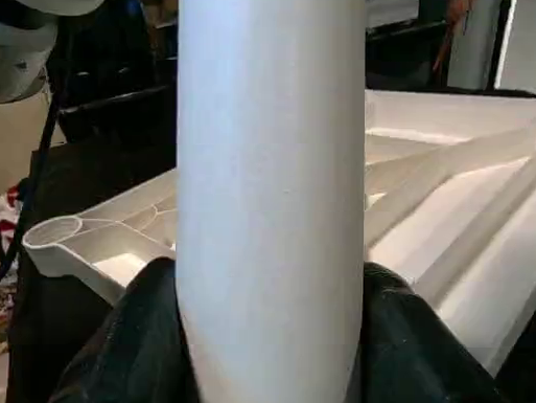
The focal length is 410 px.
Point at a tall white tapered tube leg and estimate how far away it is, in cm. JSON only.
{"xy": [271, 105], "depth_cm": 7.9}
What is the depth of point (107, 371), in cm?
6.6
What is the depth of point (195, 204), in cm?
8.6
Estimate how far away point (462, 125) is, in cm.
51.2
